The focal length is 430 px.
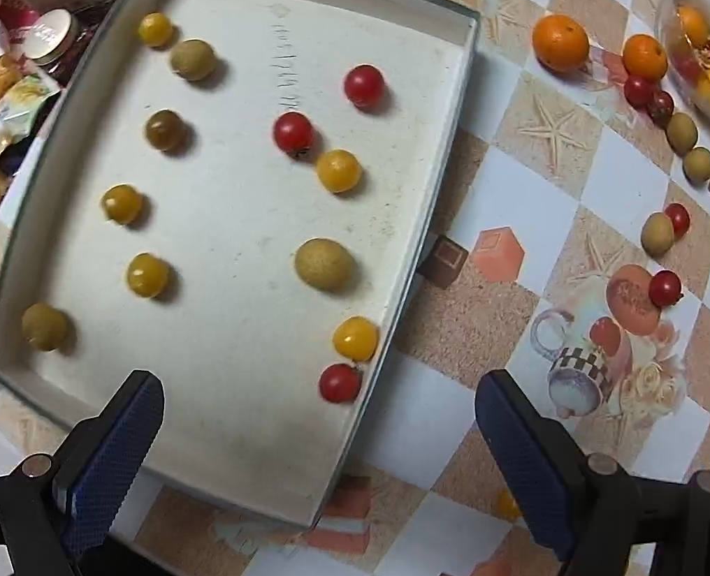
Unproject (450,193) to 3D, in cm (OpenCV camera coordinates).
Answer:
(5.3, -5.1, 23.0)

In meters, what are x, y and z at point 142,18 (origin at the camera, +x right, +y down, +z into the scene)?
(-0.136, -0.175, 0.214)

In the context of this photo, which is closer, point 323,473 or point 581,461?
point 581,461

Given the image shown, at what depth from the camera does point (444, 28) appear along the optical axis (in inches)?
8.65

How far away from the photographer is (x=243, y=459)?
217 millimetres

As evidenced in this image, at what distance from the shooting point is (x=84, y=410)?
20.8 centimetres

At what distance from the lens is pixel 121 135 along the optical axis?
0.216 m

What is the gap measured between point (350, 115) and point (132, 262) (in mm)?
141

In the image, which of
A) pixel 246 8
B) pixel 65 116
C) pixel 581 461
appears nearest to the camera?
pixel 581 461

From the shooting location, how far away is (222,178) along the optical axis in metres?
0.218

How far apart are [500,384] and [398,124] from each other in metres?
0.167

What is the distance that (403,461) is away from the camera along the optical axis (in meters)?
0.225

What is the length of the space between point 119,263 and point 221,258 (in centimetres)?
6.1

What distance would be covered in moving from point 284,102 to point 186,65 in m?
0.059

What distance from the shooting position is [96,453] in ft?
0.239

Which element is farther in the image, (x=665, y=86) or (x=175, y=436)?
(x=665, y=86)

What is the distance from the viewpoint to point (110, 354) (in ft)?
0.700

